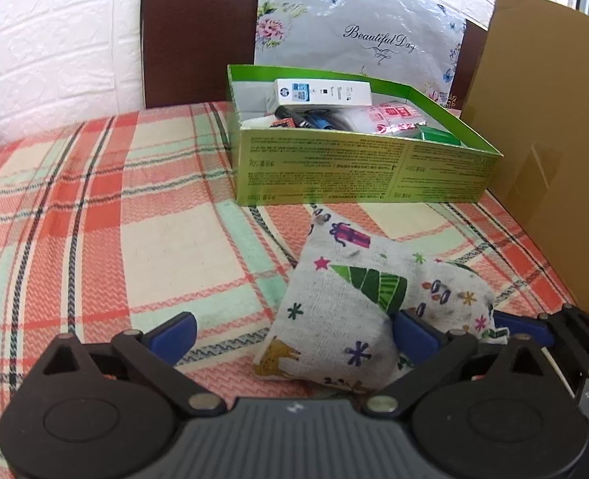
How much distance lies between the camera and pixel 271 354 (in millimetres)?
131

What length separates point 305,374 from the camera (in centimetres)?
13.0

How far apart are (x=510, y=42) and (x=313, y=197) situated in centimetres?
31.6

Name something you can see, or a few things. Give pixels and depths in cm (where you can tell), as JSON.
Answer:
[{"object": "white drawstring pouch", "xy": [341, 307], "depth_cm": 13.4}, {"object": "tall cardboard box", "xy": [564, 166]}, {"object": "open green box", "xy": [362, 174], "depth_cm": 23.3}]

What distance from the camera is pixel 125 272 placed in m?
0.171

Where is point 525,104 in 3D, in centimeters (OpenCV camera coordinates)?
(26.2, -15.4, 24.0)

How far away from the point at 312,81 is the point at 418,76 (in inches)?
14.29

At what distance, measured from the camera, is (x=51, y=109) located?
1.034ft

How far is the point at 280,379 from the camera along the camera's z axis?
0.135m

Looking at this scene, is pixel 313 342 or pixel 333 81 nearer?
pixel 313 342

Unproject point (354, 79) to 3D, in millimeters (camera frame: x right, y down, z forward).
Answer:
(82, -219, 364)

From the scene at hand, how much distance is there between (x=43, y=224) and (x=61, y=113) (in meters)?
0.277

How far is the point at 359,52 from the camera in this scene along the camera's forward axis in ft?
1.461

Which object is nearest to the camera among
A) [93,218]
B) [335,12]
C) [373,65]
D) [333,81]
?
[93,218]

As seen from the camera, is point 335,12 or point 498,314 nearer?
point 498,314

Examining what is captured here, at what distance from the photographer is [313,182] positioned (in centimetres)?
23.0

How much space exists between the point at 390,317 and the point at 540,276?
214mm

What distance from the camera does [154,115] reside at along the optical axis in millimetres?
362
